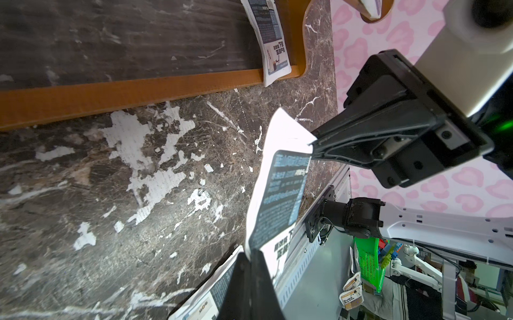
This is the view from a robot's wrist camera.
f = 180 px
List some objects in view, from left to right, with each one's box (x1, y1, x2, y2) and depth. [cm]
brown wooden tray: [0, 0, 313, 131], 12.0 cm
green plastic basket: [355, 238, 385, 293], 72.8 cm

